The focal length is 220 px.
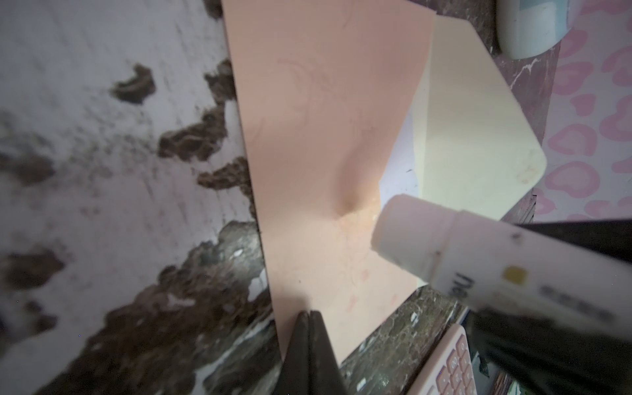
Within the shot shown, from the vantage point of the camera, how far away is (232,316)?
7.6 cm

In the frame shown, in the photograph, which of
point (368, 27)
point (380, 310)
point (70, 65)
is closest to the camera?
point (70, 65)

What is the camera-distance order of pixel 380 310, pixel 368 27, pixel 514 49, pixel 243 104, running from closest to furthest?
pixel 243 104 → pixel 368 27 → pixel 380 310 → pixel 514 49

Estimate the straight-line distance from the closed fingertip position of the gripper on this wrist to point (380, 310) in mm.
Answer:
65

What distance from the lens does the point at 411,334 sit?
0.580 feet

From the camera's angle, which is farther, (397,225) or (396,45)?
(396,45)

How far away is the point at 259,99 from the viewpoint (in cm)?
6.8

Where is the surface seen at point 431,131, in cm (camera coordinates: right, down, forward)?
(7.4, -3.6, 13.2)

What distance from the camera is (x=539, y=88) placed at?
0.327 meters

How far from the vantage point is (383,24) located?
9.5 cm

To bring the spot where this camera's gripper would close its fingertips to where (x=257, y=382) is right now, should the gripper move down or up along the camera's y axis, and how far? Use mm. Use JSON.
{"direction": "down", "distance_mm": 18}

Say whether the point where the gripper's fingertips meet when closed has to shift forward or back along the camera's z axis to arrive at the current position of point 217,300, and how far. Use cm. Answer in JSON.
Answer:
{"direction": "back", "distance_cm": 2.2}

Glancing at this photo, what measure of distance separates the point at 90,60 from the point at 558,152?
0.697m

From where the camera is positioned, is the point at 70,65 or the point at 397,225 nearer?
the point at 70,65

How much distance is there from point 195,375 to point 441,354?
0.226 meters

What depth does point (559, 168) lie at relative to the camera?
18.09 inches

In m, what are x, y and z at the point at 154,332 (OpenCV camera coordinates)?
(-0.043, 0.036, 0.062)

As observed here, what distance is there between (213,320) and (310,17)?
0.099 metres

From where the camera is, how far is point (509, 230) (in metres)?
0.058

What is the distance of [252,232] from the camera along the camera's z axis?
0.247ft

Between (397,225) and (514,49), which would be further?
(514,49)

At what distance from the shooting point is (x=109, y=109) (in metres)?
0.049

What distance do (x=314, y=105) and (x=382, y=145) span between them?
45 millimetres

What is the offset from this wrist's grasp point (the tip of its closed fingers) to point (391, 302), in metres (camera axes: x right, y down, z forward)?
(0.056, 0.014, 0.051)

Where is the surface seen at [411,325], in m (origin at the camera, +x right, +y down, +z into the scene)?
(0.082, 0.094, 0.174)

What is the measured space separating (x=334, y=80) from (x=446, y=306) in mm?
236

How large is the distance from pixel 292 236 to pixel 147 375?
56 mm
